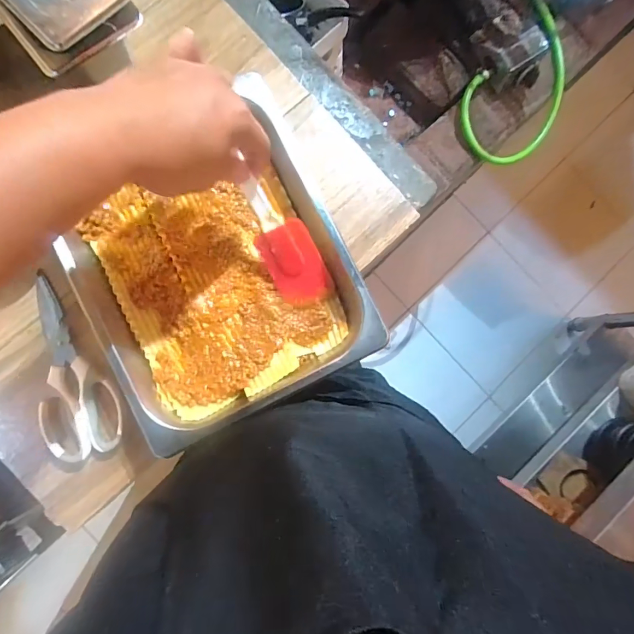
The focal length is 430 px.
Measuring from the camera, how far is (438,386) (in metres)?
1.454

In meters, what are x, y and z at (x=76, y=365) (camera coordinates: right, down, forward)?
(-0.259, 0.052, 0.462)

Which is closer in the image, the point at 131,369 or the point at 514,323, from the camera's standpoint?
the point at 131,369

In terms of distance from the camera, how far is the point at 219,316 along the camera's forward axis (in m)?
0.467

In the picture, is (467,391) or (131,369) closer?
(131,369)

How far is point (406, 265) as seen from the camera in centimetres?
143.4

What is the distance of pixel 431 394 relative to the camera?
4.770 feet

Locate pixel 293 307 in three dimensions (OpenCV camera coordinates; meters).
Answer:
(-0.027, -0.011, 0.479)

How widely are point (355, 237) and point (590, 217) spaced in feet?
4.818

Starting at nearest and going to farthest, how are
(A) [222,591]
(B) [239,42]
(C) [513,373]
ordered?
1. (A) [222,591]
2. (B) [239,42]
3. (C) [513,373]

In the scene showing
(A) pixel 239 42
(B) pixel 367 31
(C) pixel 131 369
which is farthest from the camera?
(B) pixel 367 31

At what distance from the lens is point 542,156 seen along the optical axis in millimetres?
1512

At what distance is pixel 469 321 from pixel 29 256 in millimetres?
1361

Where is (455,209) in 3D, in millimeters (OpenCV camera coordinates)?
(470, -364, 1454)

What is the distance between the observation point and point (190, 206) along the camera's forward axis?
1.569ft

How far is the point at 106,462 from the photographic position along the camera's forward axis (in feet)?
1.538

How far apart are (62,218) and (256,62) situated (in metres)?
0.354

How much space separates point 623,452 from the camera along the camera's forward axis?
87.4cm

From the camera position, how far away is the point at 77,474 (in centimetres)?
46.5

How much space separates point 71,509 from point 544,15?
1126 mm

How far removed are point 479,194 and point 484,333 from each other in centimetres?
47.4

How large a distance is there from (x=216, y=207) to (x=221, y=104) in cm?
16.6

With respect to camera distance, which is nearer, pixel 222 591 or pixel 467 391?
pixel 222 591
